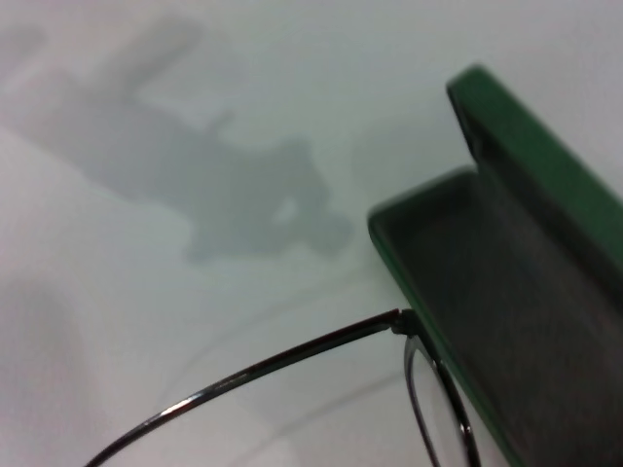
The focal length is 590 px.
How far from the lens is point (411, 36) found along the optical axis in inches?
12.68

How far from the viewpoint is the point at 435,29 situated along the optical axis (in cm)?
32.0

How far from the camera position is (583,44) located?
0.300m

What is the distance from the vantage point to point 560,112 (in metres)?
0.283

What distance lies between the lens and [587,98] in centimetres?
28.3
